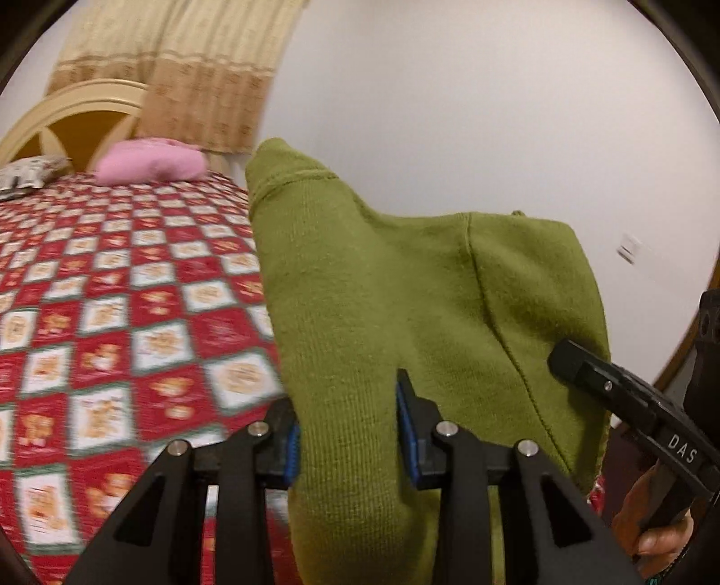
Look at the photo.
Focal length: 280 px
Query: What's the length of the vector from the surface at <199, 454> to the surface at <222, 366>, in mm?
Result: 243 millimetres
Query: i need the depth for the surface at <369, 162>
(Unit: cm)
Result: 139.6 centimetres
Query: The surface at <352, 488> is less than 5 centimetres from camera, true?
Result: no
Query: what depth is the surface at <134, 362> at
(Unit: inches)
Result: 9.4 inches
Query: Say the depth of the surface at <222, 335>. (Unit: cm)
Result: 33.0 centimetres
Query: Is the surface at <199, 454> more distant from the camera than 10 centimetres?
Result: no
